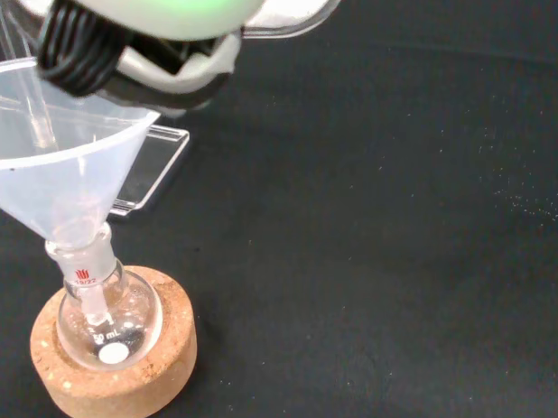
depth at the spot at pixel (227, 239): 35.7 centimeters.
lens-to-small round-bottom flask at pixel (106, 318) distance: 25.3 centimeters.
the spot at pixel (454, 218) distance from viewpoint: 37.9 centimeters.
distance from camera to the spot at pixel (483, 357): 29.9 centimeters.
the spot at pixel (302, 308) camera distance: 31.9 centimeters.
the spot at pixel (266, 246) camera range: 35.4 centimeters.
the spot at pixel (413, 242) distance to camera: 36.1 centimeters.
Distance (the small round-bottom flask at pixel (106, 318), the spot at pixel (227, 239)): 11.8 centimeters.
